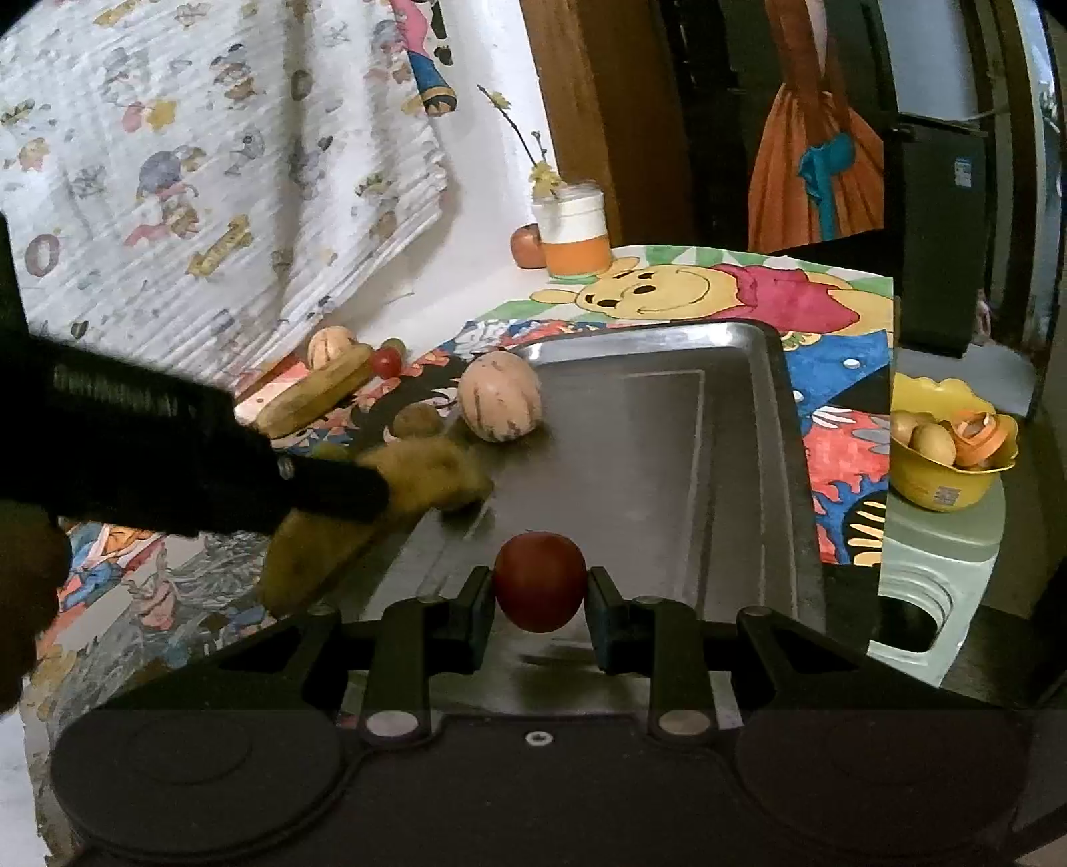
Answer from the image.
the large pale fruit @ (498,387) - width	4.7 cm
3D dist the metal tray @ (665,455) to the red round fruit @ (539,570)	13.8 cm
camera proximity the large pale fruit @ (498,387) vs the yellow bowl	the large pale fruit
